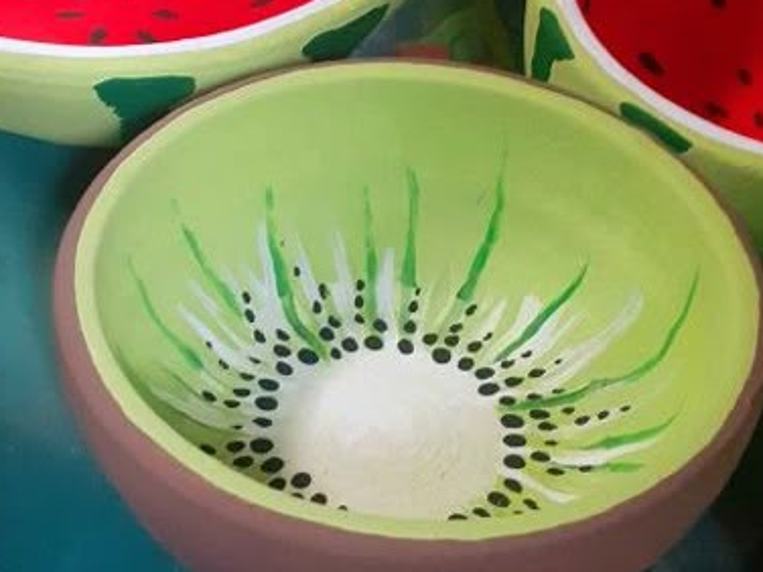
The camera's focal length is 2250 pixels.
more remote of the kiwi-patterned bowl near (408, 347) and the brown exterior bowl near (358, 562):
the kiwi-patterned bowl
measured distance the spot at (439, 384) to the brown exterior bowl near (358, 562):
14 centimetres
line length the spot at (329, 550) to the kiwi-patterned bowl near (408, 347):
15 centimetres
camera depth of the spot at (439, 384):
62 centimetres
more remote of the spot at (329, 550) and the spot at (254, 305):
the spot at (254, 305)
